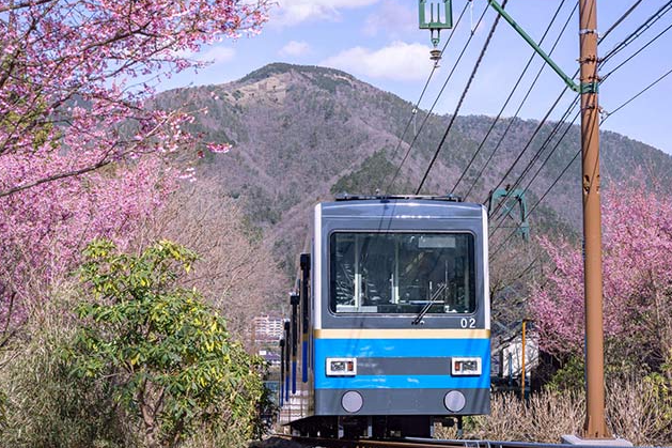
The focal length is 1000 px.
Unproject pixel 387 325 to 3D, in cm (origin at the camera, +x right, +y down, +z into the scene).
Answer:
(65, 128, 1261)

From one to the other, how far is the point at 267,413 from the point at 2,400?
1633 cm

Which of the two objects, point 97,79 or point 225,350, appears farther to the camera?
point 225,350

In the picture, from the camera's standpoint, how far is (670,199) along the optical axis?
104ft

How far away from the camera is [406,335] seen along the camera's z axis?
1261cm

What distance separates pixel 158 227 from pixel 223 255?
37.5ft

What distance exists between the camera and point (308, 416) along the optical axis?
13424 millimetres

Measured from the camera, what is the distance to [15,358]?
12905mm

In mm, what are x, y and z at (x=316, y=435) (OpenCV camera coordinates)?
(-350, 3856, 18306)

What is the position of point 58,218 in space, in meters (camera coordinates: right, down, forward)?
(-4.56, -0.09, 16.46)

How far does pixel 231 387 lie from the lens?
11900 millimetres

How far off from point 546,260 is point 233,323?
17314 mm

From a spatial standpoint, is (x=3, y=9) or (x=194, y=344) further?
(x=194, y=344)

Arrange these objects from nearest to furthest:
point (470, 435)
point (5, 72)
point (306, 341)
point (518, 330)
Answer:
point (5, 72) → point (306, 341) → point (470, 435) → point (518, 330)

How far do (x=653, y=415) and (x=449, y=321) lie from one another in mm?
6955

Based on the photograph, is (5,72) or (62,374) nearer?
(5,72)

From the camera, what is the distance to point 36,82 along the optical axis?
754 centimetres

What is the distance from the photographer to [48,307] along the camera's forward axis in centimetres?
1304

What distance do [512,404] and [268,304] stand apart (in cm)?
3829

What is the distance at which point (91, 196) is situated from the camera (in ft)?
56.8

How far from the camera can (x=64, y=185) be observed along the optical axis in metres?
16.9

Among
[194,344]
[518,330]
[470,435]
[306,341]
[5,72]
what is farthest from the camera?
[518,330]

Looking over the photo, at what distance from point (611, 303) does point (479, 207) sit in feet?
46.0
